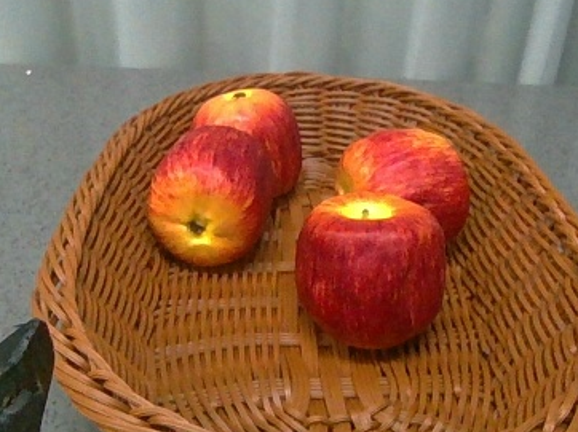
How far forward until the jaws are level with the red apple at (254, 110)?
It's 10.8 in.
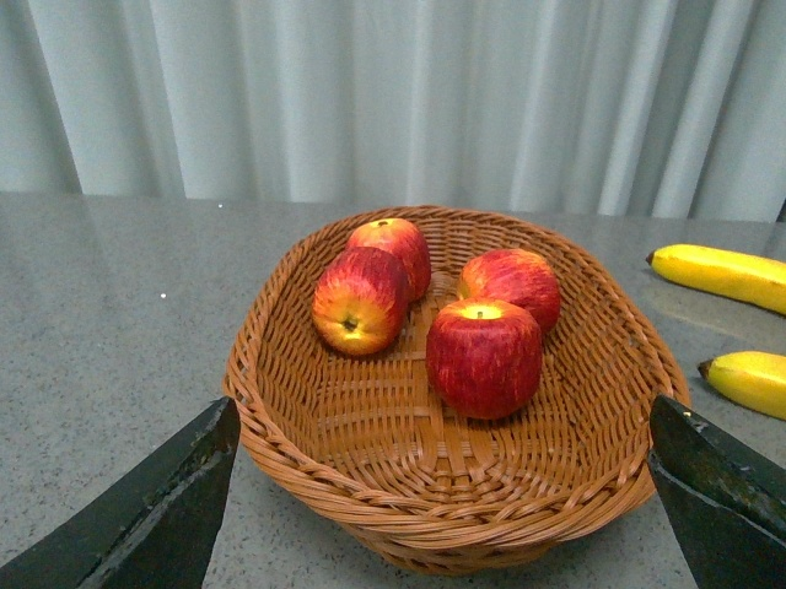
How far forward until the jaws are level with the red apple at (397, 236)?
It's 10.7 in.
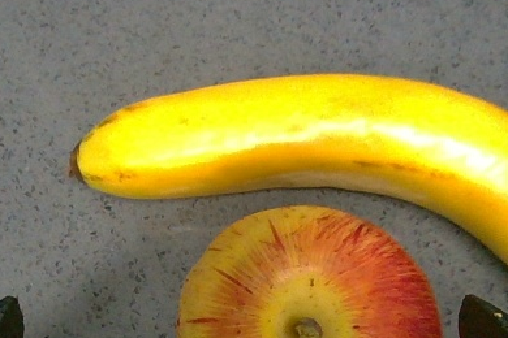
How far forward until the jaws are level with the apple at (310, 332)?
It's 0.4 in.
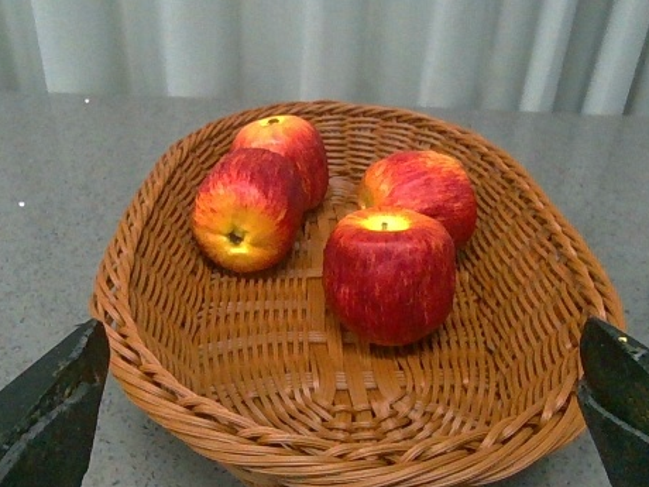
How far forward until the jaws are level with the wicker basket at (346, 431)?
It's 3.5 in.
